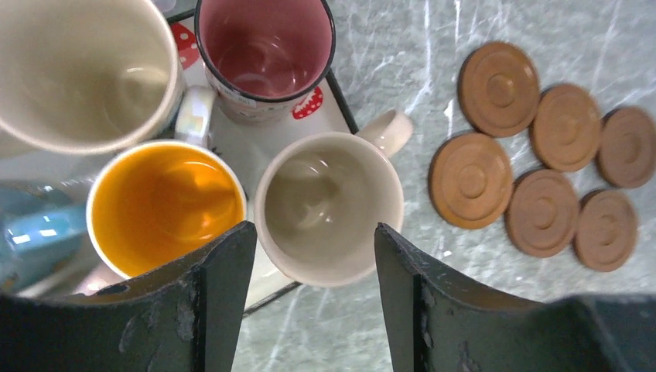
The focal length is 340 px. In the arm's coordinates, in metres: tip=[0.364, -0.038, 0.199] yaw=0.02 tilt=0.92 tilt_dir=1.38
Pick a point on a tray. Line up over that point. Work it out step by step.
Tray: at (247, 145)
Spot straight below the gripper: (272, 207)
Error right in the picture ~ -0.025 m
Error up in the picture ~ 0.059 m
Picture right, in the arm's axes = (cos(yaw), sin(yaw)) = (cos(0.02), sin(0.02)) = (1.000, 0.020)
Picture up, in the arm's axes = (-sin(yaw), cos(yaw)) = (-0.020, 1.000)
Move = error right * picture right + error up * picture up = -0.025 * (1.000, 0.020) + 0.059 * (-0.020, 1.000) = (-0.026, 0.058) m
New position = tip + move = (0.364, -0.038) + (-0.026, 0.058) = (0.338, 0.020) m
Length of the move = sqrt((-0.026)**2 + 0.058**2) = 0.064 m
Lined up already (within 0.02 m)? 0.064 >= 0.02, so no
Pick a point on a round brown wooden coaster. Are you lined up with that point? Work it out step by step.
Round brown wooden coaster: at (565, 131)
Spot straight below the gripper: (272, 207)
Error right in the picture ~ 0.364 m
Error up in the picture ~ 0.095 m
Picture right, in the arm's axes = (cos(yaw), sin(yaw)) = (cos(0.02), sin(0.02)) = (1.000, 0.020)
Picture up, in the arm's axes = (-sin(yaw), cos(yaw)) = (-0.020, 1.000)
Move = error right * picture right + error up * picture up = 0.364 * (1.000, 0.020) + 0.095 * (-0.020, 1.000) = (0.362, 0.102) m
New position = tip + move = (0.364, -0.038) + (0.362, 0.102) = (0.726, 0.064) m
Length of the move = sqrt(0.362**2 + 0.102**2) = 0.376 m
Lined up (within 0.02 m)? 0.376 >= 0.02, so no
